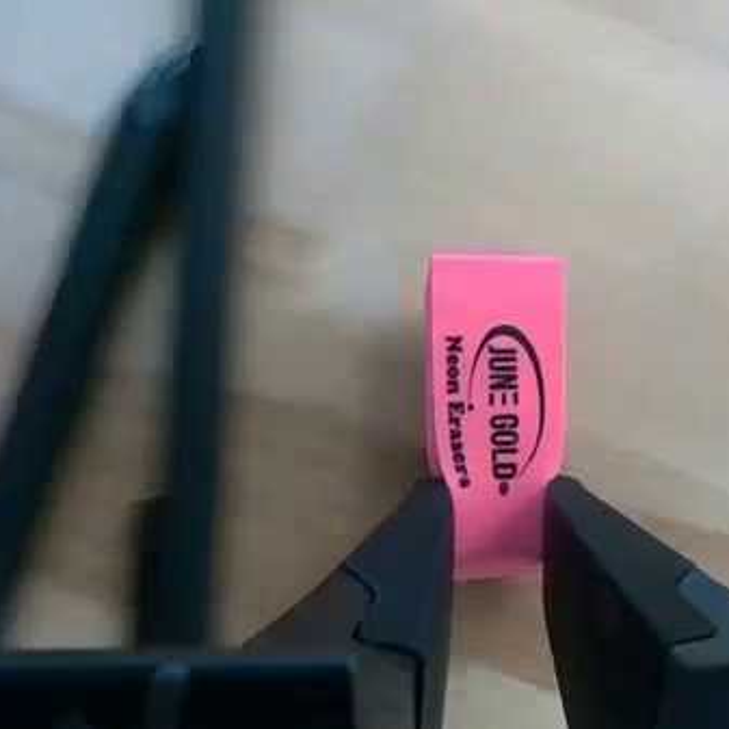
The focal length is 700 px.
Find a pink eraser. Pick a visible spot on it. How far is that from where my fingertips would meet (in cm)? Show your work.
Where the fingertips would meet: at (502, 516), depth ~ 11.0 cm
Pink eraser: at (494, 409), depth ~ 9.9 cm
Ahead = object depth - fingertip depth = 9.9 - 11.0 = -1.1 cm
Right of the fingertips ~ -0.2 cm
Down from the fingertips ~ -1.7 cm
Total distance = sqrt(ahead**2 + right**2 + down**2) = sqrt((-1.1)**2 + (-0.2)**2 + (-1.7)**2) = 2.0 cm
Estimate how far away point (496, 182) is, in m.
0.117
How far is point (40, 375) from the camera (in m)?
0.107
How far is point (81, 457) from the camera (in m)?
0.113
